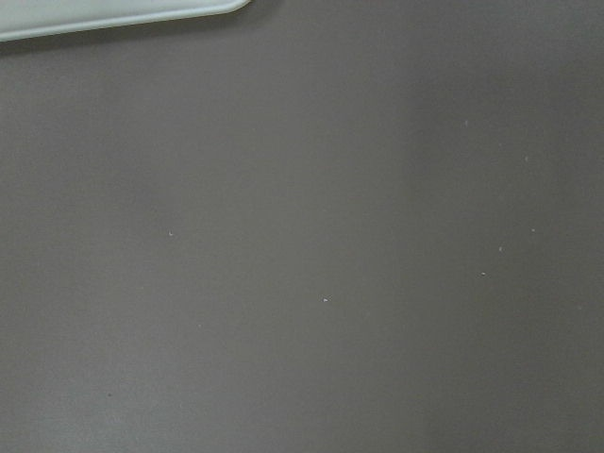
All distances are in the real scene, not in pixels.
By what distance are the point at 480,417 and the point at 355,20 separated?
283mm

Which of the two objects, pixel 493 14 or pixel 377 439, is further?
pixel 377 439

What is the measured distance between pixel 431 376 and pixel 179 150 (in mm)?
231

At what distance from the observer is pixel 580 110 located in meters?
0.287

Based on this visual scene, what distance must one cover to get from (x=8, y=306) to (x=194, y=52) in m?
0.215

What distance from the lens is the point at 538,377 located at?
30.4 centimetres

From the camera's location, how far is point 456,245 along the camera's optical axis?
0.296 metres

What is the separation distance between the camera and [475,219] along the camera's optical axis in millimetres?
295

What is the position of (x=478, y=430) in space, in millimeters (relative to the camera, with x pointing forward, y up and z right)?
(307, -142, 124)

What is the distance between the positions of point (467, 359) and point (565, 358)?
68 millimetres

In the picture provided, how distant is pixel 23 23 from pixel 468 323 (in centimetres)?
35.3

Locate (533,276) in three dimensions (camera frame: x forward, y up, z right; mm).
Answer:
(298, -33, 157)

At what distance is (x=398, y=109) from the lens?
0.946 feet

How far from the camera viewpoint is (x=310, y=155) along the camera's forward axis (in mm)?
292

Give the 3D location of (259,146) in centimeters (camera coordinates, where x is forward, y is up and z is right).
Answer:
(29.1, 5.5, -2.9)

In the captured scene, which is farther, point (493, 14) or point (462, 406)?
point (462, 406)

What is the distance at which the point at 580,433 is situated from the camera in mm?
307

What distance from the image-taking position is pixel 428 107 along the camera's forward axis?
0.288 meters

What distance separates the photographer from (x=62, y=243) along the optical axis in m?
0.298

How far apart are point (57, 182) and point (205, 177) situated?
100 mm
